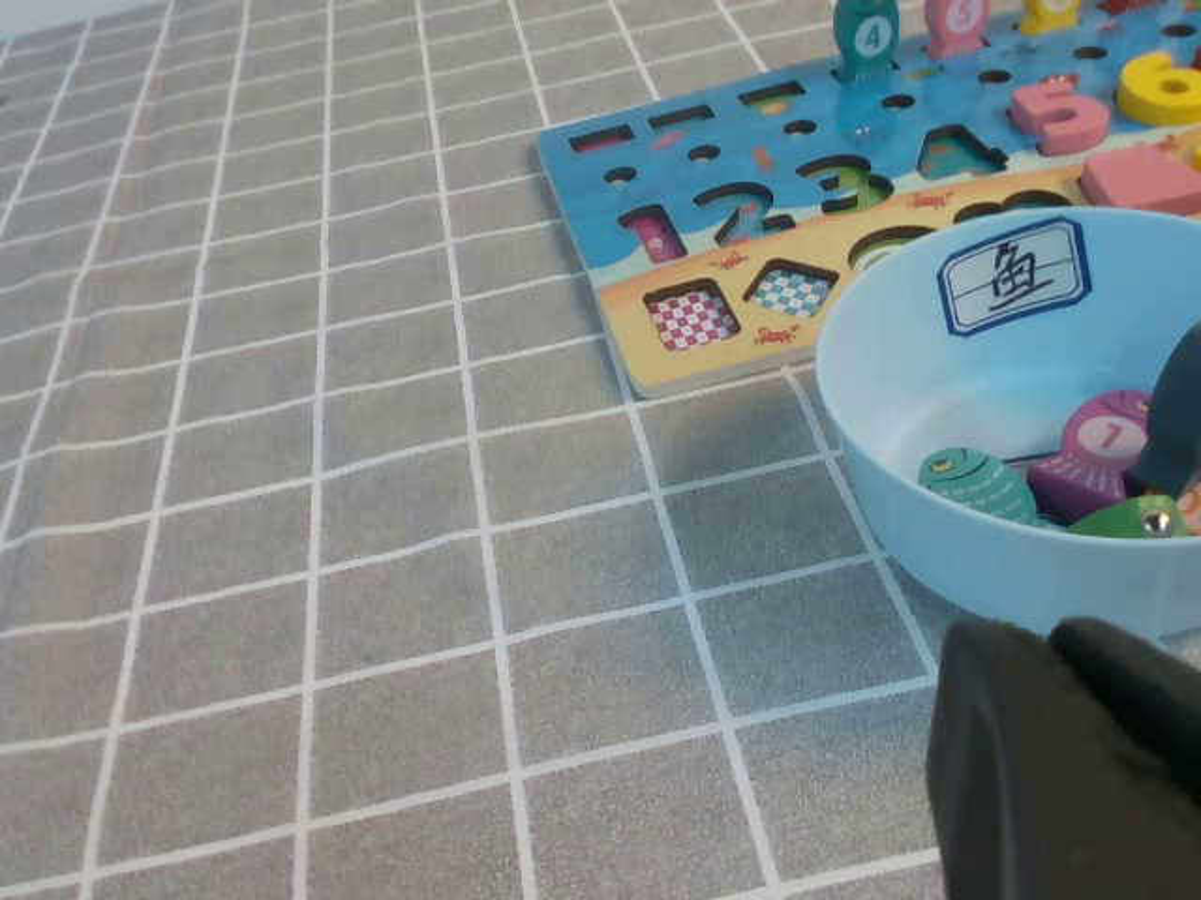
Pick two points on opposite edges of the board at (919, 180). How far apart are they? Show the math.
Real size ≈ 21.3 cm
Edges: (586, 268), (1140, 123)
Size in pixels = √((1140 − 586)² + (268 − 123)²) = 573 px
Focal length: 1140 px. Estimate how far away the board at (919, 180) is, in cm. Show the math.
Distance from the camera = focal length × real size / size in pixels = 1140 × 21.3 / 573 = 42.4 cm
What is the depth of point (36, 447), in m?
0.41
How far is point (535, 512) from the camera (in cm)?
33.3
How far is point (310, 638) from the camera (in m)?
0.31
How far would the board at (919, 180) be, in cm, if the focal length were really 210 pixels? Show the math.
Distance from the camera = focal length × real size / size in pixels = 210 × 21.3 / 573 = 7.8 cm
